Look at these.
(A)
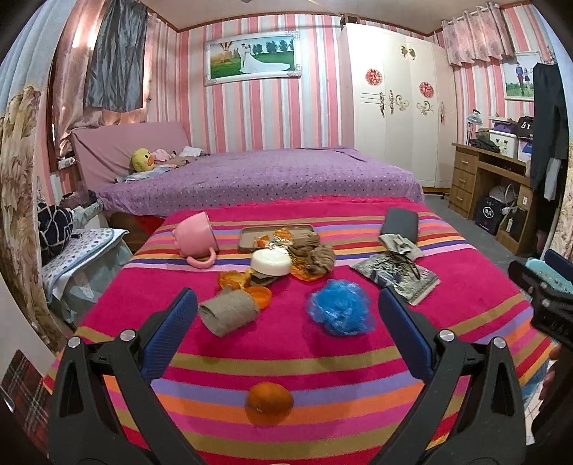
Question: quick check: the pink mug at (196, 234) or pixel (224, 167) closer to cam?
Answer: the pink mug at (196, 234)

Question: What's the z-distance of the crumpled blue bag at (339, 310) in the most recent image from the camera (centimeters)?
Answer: 21.1 centimetres

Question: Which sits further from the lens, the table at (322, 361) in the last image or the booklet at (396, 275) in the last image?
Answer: the booklet

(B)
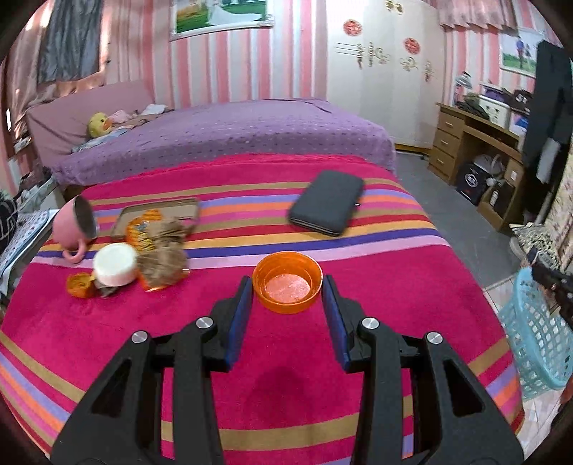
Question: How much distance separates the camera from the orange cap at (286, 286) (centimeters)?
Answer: 12.4 centimetres

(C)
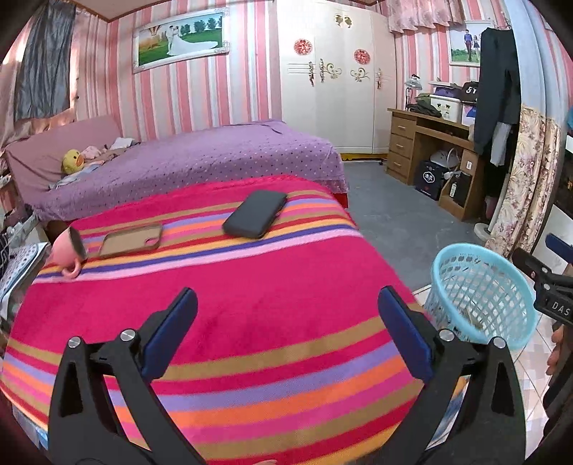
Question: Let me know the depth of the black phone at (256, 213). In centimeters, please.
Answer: 41.1 centimetres

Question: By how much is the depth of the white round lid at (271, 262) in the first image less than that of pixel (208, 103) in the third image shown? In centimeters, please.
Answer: 213.1 centimetres

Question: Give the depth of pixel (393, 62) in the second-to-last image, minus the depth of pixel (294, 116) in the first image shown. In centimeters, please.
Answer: -100.9 centimetres

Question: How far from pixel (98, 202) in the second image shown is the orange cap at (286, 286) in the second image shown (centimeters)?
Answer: 44.0 centimetres

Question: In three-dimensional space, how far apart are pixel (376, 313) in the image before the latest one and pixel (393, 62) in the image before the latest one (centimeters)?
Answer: 267.6 centimetres

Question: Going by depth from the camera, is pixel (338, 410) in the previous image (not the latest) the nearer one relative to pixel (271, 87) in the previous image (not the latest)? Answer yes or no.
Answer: yes

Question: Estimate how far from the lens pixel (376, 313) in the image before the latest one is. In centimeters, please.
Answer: 18.3 centimetres

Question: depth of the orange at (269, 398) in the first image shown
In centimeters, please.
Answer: 14.5 centimetres

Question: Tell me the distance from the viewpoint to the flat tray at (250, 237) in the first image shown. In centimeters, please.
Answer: 43.5 centimetres

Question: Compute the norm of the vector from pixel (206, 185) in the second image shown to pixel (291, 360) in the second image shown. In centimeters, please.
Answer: 31.1 centimetres

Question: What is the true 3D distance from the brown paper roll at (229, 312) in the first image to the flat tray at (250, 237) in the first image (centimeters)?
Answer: 22.6 centimetres

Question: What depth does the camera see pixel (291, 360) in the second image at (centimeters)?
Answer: 15.1 centimetres

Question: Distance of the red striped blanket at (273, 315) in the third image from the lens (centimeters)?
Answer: 24.0 centimetres

